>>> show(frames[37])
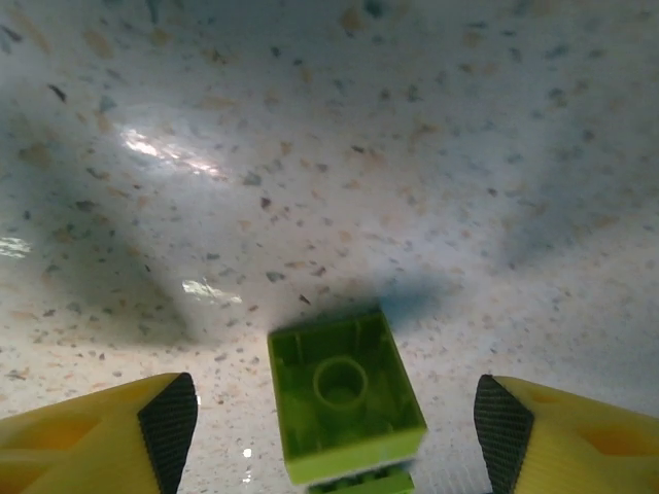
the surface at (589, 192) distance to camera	9.1 centimeters
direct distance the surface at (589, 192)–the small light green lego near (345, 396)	7.6 centimeters
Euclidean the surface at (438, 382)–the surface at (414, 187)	10.4 centimeters
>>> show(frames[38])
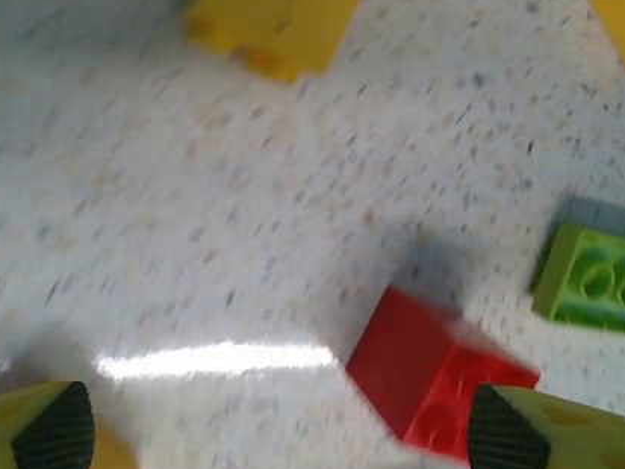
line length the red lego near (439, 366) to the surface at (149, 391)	8.2 centimeters
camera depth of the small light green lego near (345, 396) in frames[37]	10.2 centimeters
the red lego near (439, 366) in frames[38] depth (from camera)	15.5 centimeters
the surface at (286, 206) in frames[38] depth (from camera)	16.7 centimeters
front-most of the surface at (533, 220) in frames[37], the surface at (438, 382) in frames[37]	the surface at (533, 220) in frames[37]
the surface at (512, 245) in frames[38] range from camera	19.6 centimeters
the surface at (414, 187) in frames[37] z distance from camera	7.7 centimeters
